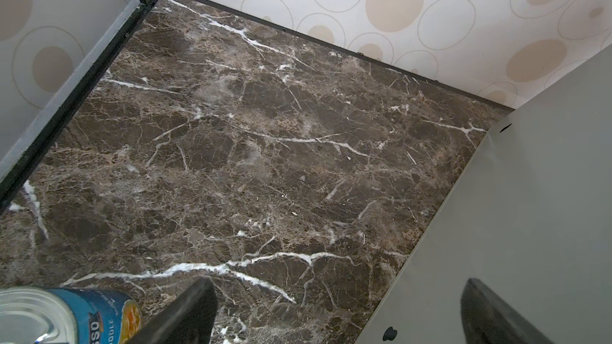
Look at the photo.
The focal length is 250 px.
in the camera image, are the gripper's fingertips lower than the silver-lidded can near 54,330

no

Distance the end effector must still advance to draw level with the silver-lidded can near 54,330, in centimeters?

3.1

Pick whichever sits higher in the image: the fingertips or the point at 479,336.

the fingertips

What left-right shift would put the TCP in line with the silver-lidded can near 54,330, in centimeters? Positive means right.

-17.4

